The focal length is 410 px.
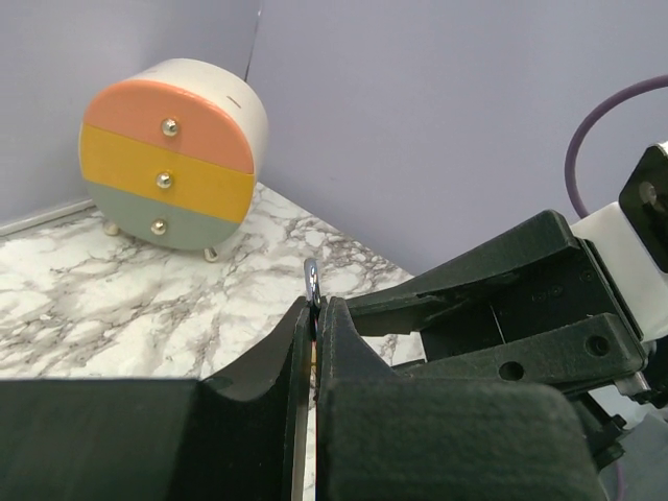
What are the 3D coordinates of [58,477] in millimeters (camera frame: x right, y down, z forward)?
(-20, 16, 29)

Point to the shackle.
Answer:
(311, 280)

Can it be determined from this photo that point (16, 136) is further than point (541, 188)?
No

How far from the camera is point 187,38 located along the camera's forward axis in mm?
675

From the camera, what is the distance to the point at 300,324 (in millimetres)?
112

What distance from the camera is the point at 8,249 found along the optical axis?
53.6cm

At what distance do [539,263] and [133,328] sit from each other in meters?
0.484

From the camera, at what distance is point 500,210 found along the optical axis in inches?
29.23

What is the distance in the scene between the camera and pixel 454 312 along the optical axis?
8.24 inches

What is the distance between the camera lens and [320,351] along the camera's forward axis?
9.5 cm

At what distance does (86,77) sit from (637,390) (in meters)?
0.686

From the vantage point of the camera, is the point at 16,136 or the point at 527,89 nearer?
the point at 16,136

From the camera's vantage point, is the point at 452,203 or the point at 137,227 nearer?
the point at 137,227

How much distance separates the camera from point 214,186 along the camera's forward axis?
1.825ft

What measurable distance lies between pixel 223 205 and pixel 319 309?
1.568ft

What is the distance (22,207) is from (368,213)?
23.29 inches

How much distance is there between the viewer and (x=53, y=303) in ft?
1.626

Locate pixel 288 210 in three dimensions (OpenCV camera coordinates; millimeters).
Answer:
(-102, -95, 852)
